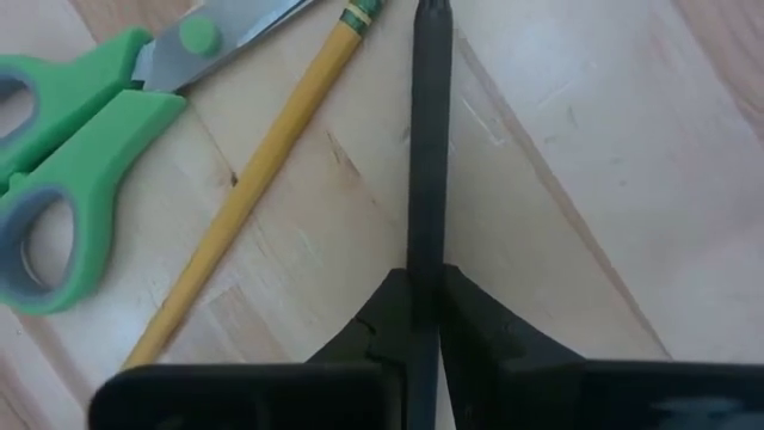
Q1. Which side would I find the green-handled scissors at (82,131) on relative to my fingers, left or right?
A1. left

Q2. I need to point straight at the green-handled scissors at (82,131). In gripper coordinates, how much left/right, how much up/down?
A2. left 3.6 inches, then up 1.6 inches

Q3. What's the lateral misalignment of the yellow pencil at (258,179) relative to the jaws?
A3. left 1.7 inches

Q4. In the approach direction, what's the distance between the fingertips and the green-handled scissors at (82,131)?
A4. 0.4 inches

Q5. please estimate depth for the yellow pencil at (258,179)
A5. 4.1 inches

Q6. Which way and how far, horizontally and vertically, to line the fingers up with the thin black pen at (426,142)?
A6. right 0.0 inches, then up 1.5 inches

